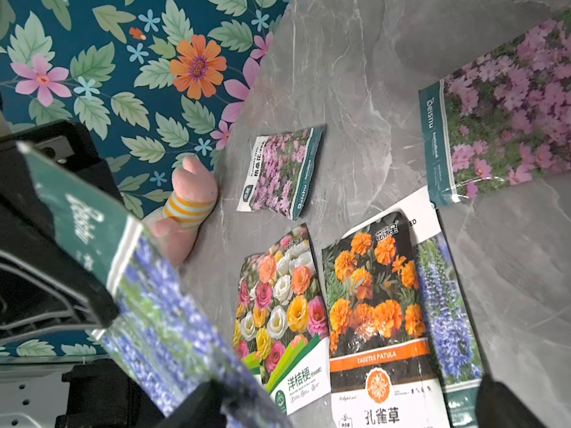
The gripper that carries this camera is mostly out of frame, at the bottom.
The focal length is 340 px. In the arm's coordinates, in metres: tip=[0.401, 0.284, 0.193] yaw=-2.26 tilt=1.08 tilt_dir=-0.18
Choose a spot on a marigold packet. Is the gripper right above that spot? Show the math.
Marigold packet: at (387, 391)
Where the gripper would land: (338, 402)
Gap right in the image ≈ -0.107 m, ignoring height (the point only appears right of the landing spot because of the viewpoint)
Gap up in the image ≈ -0.007 m, ignoring height (the point only appears above the landing spot because of the viewpoint)
Image right, in the arm's axes = (cos(yaw), sin(yaw)) = (cos(-2.26), sin(-2.26)) = (-0.636, -0.772)
Image up, in the arm's axes = (-sin(yaw), cos(yaw)) = (0.772, -0.636)
Move = gap right × image right + gap up × image up = -0.107 × (-0.636, -0.772) + (-0.007) × (0.772, -0.636) = (0.063, 0.087) m
New position = tip + move = (0.401, 0.284) + (0.063, 0.087) = (0.464, 0.371) m
Distance to move = √(0.063² + 0.087²) = 0.107 m
Lined up (within 0.02 m)? 0.107 ≥ 0.02, so no
